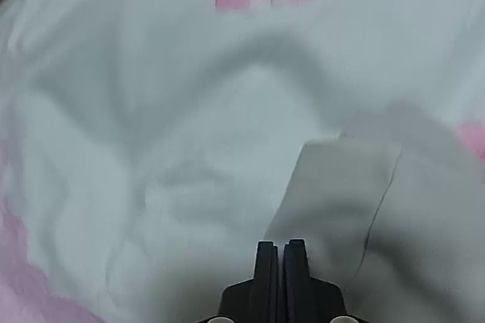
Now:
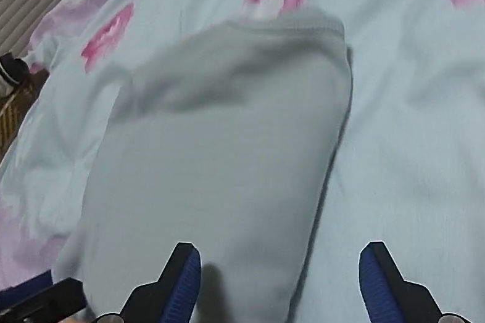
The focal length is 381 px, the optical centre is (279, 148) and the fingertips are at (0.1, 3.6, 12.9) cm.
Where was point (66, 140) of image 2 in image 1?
[130, 106]
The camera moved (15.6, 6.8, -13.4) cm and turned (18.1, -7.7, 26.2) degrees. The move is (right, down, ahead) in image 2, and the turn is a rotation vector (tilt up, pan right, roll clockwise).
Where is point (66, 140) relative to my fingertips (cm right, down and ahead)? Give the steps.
Match in image 1: (130, 106)
Lens distortion: too large to triangulate
Estimated depth ~ 30.9 cm
Right of the camera ~ -19.5 cm
Down from the camera ~ -0.8 cm
From the fingertips = (right, down, depth) - fingertips = (-19.5, -0.8, 30.9) - (0.1, 3.6, 12.9) = (-19.6, -4.4, 18.0) cm
Between the fingers? no
